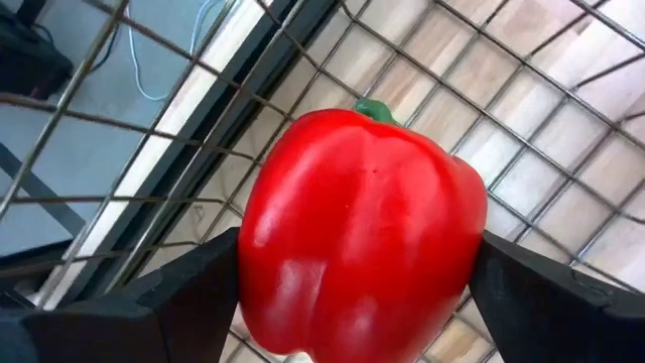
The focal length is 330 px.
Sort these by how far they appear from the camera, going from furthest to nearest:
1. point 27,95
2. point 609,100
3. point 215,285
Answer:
point 27,95
point 609,100
point 215,285

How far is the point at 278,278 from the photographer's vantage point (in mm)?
87

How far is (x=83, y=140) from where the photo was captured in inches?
43.81

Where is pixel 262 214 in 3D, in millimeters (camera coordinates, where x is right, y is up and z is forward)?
(-17, -8, 86)

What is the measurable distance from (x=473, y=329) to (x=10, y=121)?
1554 millimetres

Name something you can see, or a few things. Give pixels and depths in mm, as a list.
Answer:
- green stem [375,109]: 115 mm
- red bell pepper [364,232]: 83 mm

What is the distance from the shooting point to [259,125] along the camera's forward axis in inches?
6.63

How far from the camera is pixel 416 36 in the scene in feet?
0.512

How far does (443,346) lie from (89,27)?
1.381 metres

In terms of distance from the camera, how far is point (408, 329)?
3.48 inches

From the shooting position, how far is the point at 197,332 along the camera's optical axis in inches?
2.89

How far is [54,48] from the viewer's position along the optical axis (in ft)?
3.582

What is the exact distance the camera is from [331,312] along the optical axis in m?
0.087

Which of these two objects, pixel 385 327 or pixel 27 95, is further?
pixel 27 95

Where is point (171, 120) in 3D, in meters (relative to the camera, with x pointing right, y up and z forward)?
(-0.080, 0.033, 0.169)

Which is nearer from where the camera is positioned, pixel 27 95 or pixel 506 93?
pixel 506 93

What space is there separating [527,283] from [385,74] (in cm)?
11.6
